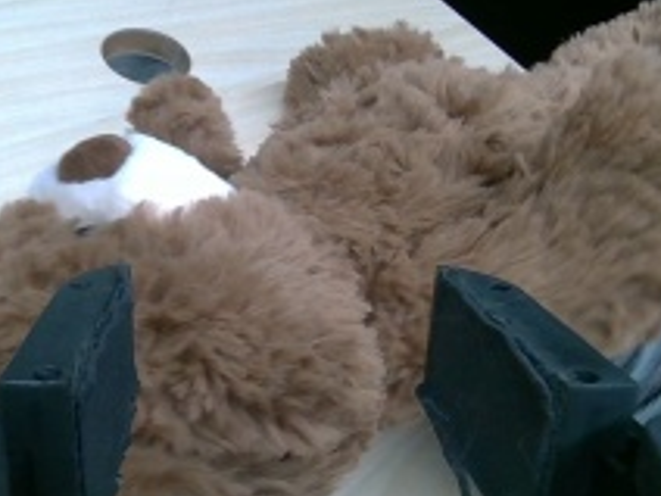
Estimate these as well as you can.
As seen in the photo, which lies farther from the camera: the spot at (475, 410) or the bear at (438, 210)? The bear at (438, 210).
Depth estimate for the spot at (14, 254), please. 0.131 meters.
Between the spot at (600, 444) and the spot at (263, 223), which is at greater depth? The spot at (263, 223).
